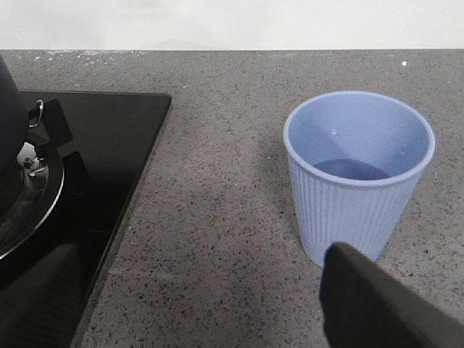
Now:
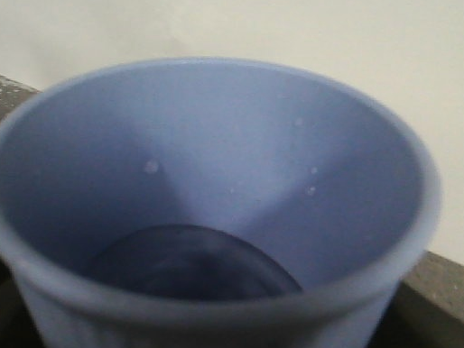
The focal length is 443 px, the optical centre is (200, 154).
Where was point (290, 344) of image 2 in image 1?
on the gripper
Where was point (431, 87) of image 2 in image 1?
out of view
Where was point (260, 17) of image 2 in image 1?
out of view
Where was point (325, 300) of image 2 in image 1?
on the gripper
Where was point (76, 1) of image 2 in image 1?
out of view
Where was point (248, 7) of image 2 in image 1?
out of view
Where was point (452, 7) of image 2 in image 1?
out of view
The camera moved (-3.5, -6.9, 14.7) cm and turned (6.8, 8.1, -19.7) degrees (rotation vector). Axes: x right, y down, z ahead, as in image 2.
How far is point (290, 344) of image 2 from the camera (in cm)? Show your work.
In image 1: it moves with the camera, so can't triangulate
Estimated depth ~ 6.6 cm
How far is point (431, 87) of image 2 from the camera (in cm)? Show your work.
In image 1: out of view, so can't triangulate
Estimated depth ~ 32.4 cm
